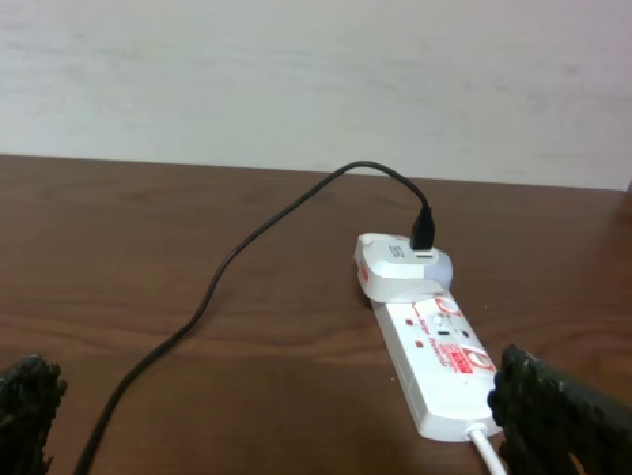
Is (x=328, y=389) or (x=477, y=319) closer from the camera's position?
(x=328, y=389)

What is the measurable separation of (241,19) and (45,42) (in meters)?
0.240

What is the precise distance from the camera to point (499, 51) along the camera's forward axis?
579 mm

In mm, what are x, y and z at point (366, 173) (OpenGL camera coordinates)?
(69, 91, -640)

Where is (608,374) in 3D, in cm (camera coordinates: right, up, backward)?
(21.9, -10.4, -35.9)

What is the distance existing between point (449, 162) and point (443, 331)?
37.4 cm

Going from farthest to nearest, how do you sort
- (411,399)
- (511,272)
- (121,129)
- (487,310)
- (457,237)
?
(121,129)
(457,237)
(511,272)
(487,310)
(411,399)

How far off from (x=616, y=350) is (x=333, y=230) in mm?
267

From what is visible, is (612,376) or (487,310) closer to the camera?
(612,376)

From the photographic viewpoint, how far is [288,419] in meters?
0.281

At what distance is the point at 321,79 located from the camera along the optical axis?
0.567m

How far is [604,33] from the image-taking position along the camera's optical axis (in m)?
0.585

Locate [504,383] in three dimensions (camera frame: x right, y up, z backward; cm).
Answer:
(4.0, -3.1, -9.9)

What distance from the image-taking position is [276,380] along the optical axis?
30.6cm

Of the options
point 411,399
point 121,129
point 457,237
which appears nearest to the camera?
point 411,399

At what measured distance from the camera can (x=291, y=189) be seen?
57.1 centimetres

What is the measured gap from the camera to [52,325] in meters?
0.317

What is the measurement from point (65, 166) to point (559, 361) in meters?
0.590

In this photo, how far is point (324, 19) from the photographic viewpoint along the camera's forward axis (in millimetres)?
531

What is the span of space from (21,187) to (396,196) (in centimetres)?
47.0

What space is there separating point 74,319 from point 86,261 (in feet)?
0.260

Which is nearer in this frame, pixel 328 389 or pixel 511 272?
pixel 328 389

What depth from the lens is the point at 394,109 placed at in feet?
1.970
